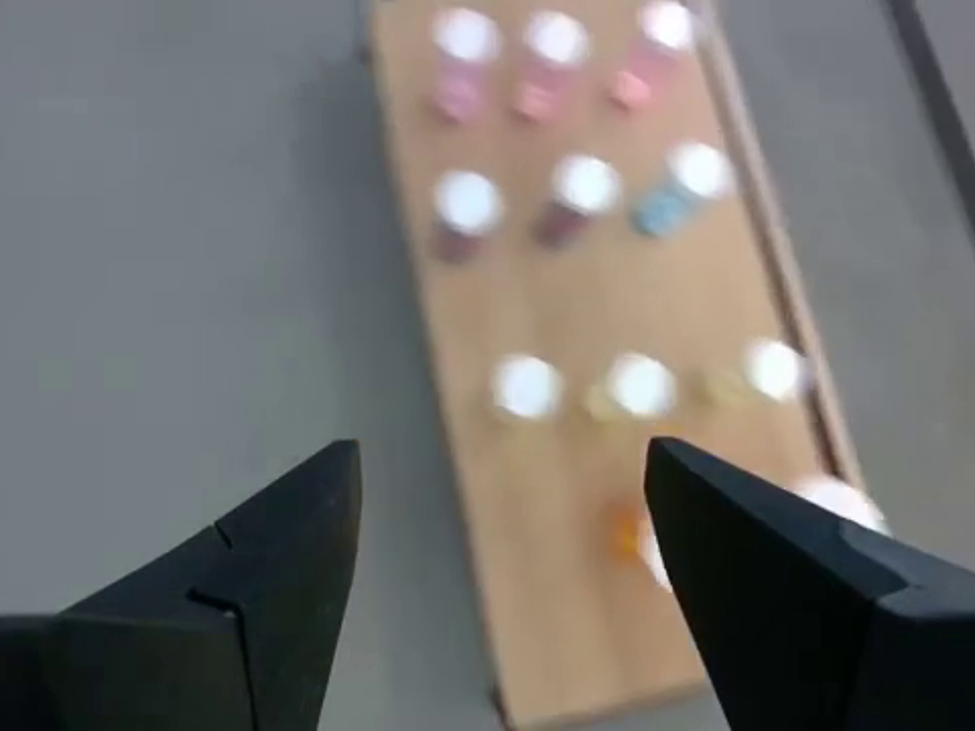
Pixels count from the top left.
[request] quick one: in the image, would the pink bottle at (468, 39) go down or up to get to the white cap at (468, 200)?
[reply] Down
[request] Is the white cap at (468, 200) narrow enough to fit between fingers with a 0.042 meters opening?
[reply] Yes
